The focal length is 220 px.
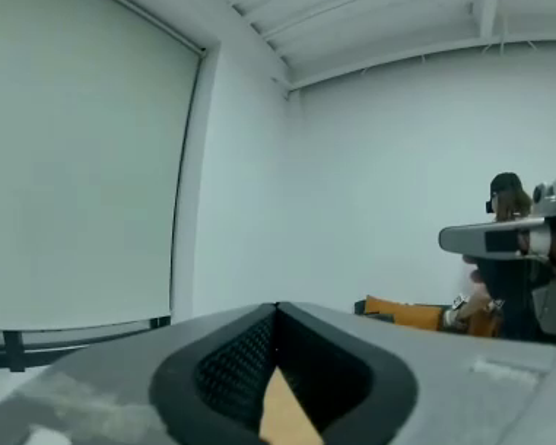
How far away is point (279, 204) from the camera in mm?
1985

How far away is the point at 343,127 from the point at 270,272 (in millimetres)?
1448

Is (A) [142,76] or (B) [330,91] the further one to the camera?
(B) [330,91]

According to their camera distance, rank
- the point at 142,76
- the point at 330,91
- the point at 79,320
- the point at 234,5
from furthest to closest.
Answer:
the point at 330,91 > the point at 234,5 > the point at 142,76 > the point at 79,320

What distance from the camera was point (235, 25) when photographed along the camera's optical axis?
1.30 meters

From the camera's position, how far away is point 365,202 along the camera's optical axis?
1.77m

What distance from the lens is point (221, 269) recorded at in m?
1.39

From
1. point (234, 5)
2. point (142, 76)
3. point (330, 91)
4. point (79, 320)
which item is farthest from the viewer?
point (330, 91)

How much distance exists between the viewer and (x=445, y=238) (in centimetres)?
20.3

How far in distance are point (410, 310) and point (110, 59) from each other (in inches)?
95.35

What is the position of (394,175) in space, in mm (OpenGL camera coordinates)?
(954, 358, -1654)

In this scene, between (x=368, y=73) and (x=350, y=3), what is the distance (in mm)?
708

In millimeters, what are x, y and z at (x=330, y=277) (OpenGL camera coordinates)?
(451, -484, -1893)

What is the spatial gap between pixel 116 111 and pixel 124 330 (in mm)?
1372

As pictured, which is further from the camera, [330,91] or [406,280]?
[330,91]

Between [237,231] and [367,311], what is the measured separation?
1.10 metres

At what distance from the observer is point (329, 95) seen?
6.351 feet

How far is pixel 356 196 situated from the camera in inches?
71.23

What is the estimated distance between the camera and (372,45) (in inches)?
58.83

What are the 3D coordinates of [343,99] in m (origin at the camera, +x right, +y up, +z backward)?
(0.645, 1.159, -1.863)

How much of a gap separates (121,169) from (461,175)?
7.482 ft

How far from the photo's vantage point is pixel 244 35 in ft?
4.59

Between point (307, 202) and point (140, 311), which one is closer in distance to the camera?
point (140, 311)
